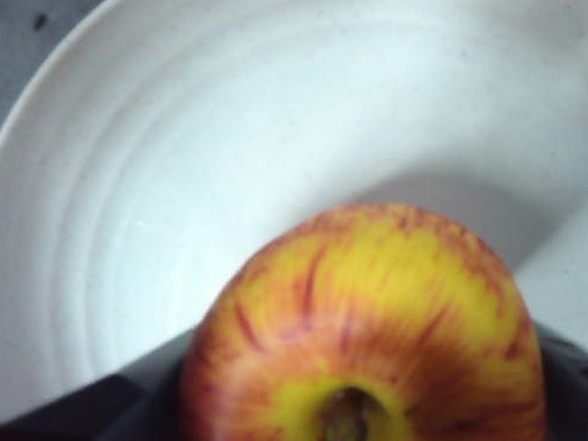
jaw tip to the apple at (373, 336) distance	53 millimetres
